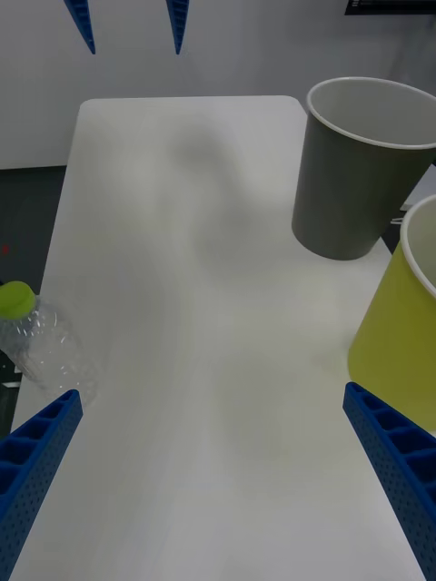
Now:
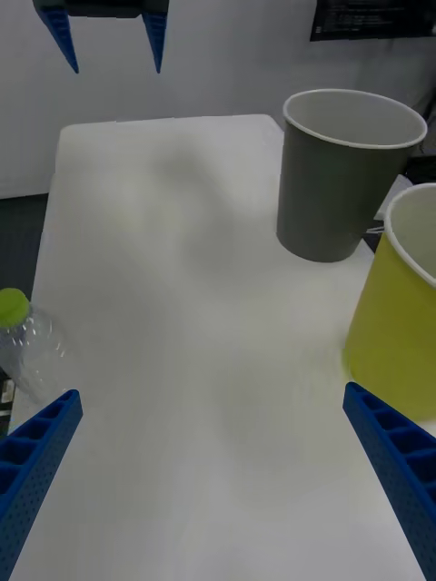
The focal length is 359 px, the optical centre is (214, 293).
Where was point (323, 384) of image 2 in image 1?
[326, 386]
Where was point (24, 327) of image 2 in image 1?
[29, 319]
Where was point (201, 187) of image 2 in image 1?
[218, 173]
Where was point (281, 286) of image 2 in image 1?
[292, 282]
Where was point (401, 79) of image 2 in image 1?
out of view
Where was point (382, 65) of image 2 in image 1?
[422, 44]
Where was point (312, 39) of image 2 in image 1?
[347, 13]
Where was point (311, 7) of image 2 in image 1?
out of view
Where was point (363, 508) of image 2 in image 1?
[355, 514]
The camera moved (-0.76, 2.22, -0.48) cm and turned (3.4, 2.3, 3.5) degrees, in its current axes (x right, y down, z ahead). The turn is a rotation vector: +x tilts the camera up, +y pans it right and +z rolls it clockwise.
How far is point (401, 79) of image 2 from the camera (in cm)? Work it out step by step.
Same point in image 1: out of view, so can't triangulate
Depth by eye ≈ 200.5 cm
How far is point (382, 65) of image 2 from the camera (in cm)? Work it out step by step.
Same point in image 1: (422, 44)
Lens distortion: small
Without the rotation = (422, 44) rotated by (-3.4, -2.3, -3.5) degrees = (382, 68)
Shift in y = 68 - 65 = 3 px, too small to triangulate
Depth by eye ≈ 191.7 cm
